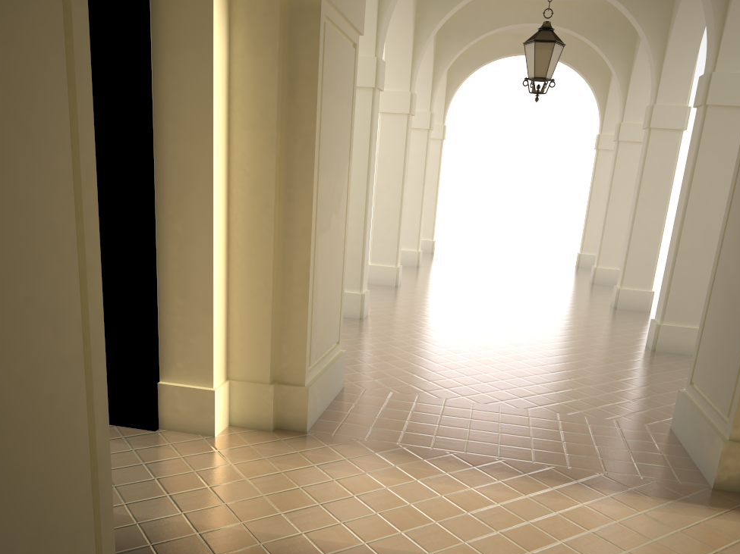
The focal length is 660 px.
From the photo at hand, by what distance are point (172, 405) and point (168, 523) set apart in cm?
166

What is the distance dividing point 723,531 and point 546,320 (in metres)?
7.63

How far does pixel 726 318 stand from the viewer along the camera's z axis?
5.84 m

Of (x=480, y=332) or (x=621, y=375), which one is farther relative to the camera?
(x=480, y=332)

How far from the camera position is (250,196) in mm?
5709

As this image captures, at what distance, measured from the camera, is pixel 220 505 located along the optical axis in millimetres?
4475

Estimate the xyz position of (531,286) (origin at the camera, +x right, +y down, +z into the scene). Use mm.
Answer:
(3966, 236, 16465)

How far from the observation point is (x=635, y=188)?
13.9 m

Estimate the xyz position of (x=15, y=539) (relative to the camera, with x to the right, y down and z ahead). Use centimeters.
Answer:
(-126, 93, 225)

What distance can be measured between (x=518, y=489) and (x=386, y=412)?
74.5 inches

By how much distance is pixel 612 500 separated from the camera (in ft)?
16.3

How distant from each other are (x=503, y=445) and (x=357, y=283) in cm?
553

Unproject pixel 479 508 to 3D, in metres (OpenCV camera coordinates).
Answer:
(0.81, 1.69, 4.69)

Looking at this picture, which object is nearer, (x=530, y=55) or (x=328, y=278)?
(x=328, y=278)

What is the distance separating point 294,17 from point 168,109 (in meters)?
1.22

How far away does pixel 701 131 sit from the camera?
989 cm

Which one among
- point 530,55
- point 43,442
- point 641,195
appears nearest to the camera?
point 43,442

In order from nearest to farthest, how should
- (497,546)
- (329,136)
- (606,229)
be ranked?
(497,546), (329,136), (606,229)

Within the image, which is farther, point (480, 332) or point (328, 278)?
point (480, 332)

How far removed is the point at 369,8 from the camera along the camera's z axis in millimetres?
10473

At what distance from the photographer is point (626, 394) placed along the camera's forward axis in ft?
25.7

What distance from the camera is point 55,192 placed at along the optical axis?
243cm

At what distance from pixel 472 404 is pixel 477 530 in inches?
109
